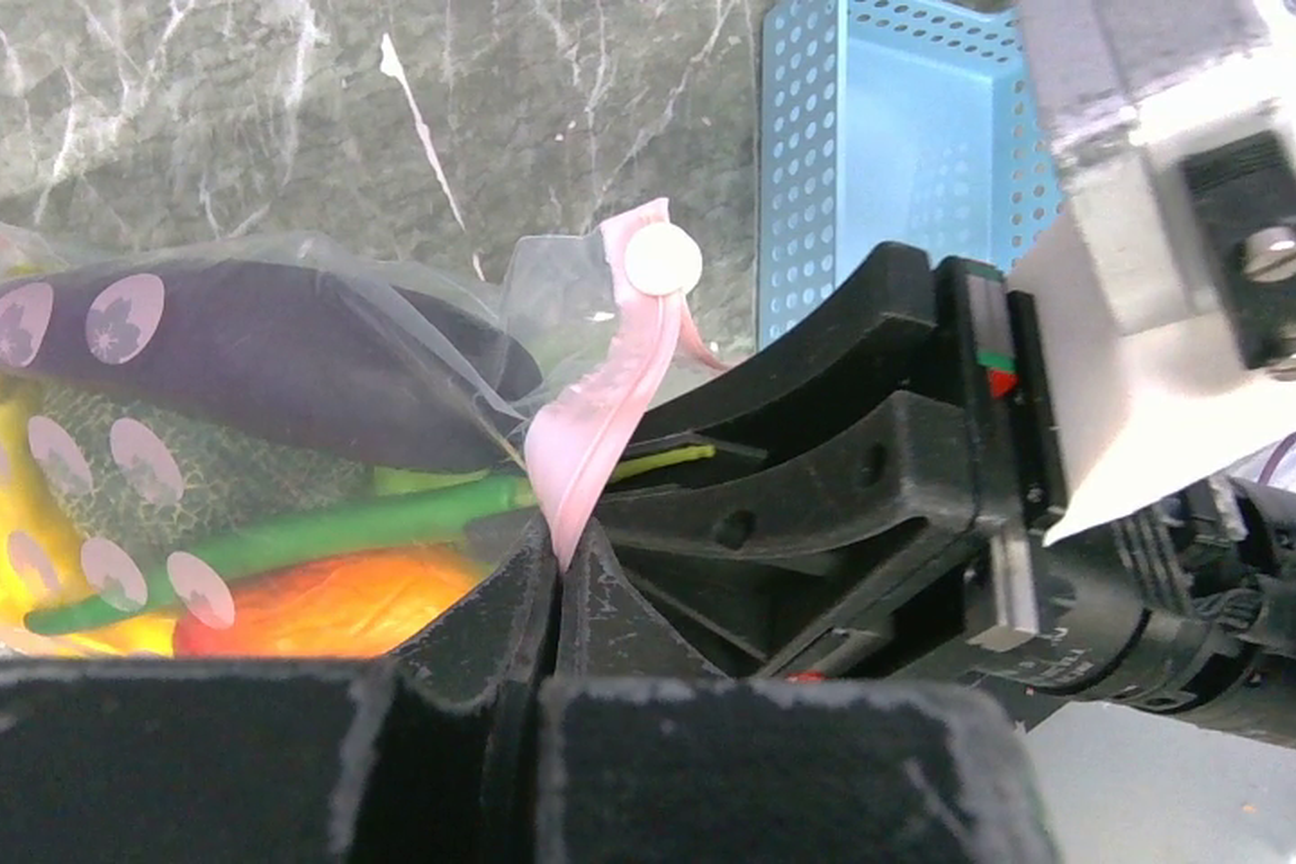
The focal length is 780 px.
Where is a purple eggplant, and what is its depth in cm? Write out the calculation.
Location: (348, 368)
Edge pixels: (230, 426), (267, 263)
Size in the image = sqrt((267 - 230)**2 + (426 - 263)**2) = 167 px
Physical size ~ 4.5 cm
Depth = focal length * physical size / size in the image = 780 * 4.5 / 167 = 21.0 cm
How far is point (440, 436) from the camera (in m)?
0.192
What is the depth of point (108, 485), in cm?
24.3
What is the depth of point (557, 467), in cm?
12.3
